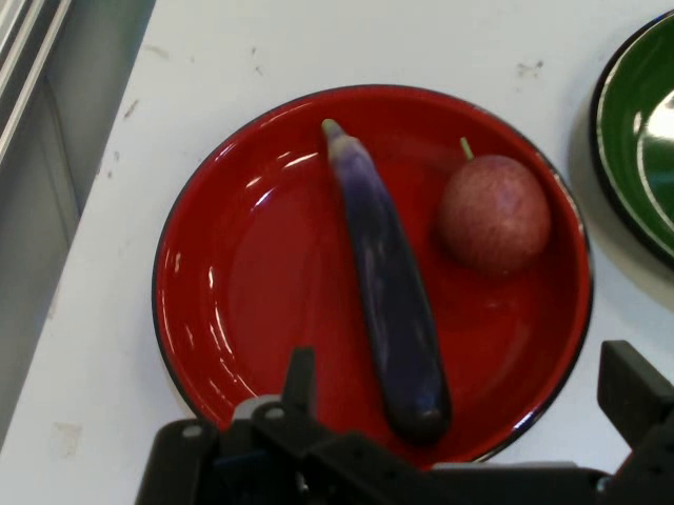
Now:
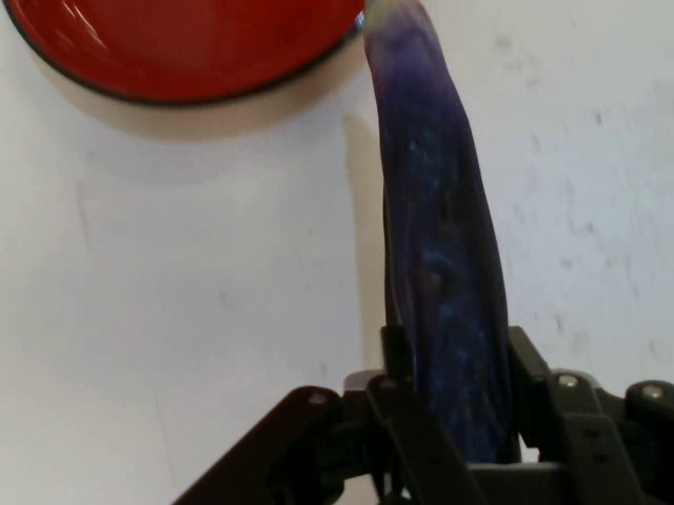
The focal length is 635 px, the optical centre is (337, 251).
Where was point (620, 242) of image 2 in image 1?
out of view
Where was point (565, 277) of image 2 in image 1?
out of view
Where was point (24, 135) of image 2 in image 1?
[126, 431]
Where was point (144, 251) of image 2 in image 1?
out of view
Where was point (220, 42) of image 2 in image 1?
[340, 403]
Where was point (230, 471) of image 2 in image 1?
on the gripper
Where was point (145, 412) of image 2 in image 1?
out of view
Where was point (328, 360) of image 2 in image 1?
out of view
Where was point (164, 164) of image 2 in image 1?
out of view
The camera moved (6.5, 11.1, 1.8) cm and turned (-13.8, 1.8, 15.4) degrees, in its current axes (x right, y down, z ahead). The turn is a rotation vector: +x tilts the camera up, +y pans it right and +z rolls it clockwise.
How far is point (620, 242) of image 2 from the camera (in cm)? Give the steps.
Same point in image 1: out of view, so can't triangulate
Depth by eye ≈ 30.0 cm
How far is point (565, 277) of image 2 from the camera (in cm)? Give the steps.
Same point in image 1: out of view, so can't triangulate
Depth by eye ≈ 30.2 cm
